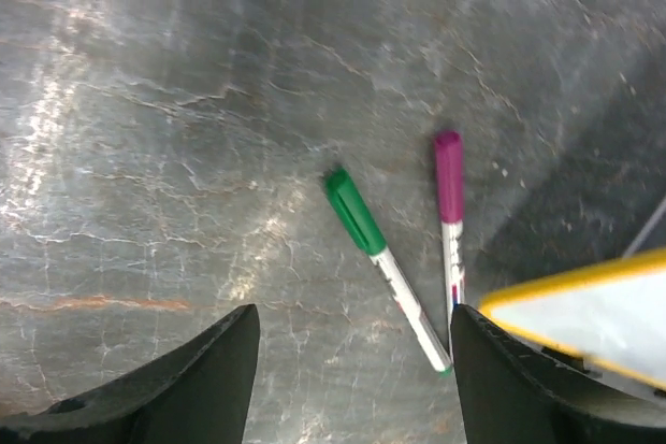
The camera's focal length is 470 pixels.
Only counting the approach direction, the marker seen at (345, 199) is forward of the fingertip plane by 64 mm.
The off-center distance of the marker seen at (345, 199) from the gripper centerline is 4 mm left.
